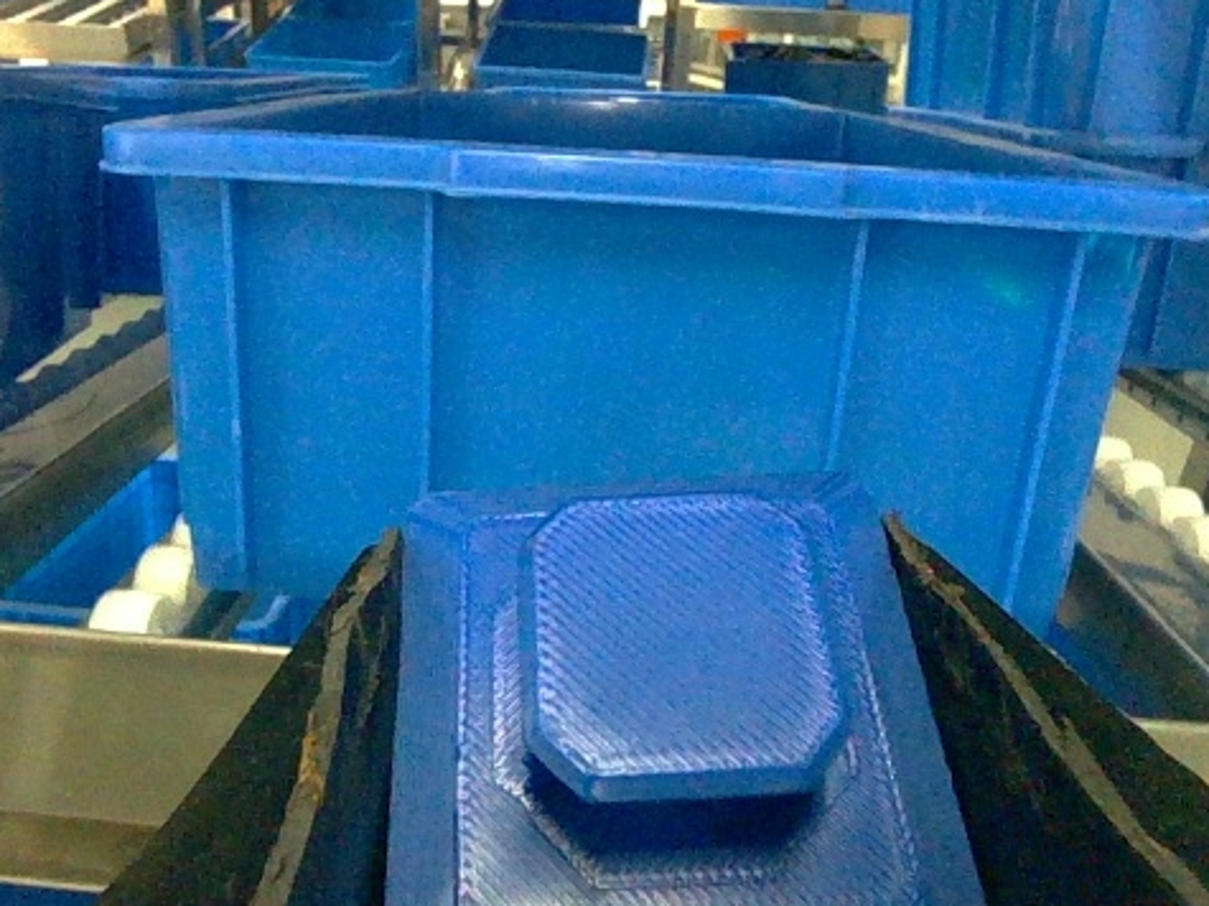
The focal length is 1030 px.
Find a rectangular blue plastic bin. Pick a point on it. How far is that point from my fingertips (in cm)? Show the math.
Where the fingertips would meet: pixel (635, 584), depth ≈ 10.0 cm
Rectangular blue plastic bin: pixel (482, 288), depth ≈ 32.4 cm
Ahead = object depth − fingertip depth = 32.4 − 10.0 = 22.4 cm
Right of the fingertips ≈ -2.9 cm
Down from the fingertips ≈ -4.3 cm
Total distance = √(ahead² + right² + down²) = √(22.4² + (-2.9)² + (-4.3)²) = 23.0 cm
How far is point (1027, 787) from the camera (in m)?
0.066
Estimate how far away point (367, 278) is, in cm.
32.6
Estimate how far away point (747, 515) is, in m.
0.082
